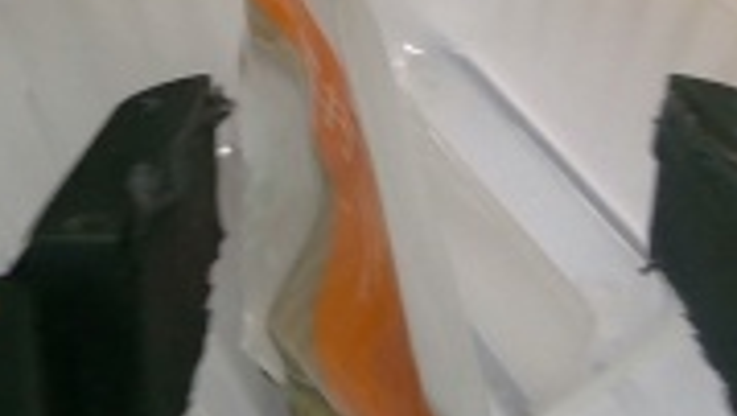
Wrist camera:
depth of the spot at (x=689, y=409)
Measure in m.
roughly 0.244 m
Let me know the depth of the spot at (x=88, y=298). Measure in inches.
roughly 2.8 in
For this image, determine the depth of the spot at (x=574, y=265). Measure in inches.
roughly 10.6 in
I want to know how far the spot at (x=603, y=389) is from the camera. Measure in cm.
roughly 24.4 cm
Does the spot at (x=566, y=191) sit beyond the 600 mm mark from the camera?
no
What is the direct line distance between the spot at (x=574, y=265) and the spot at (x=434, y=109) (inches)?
roughly 2.6 in
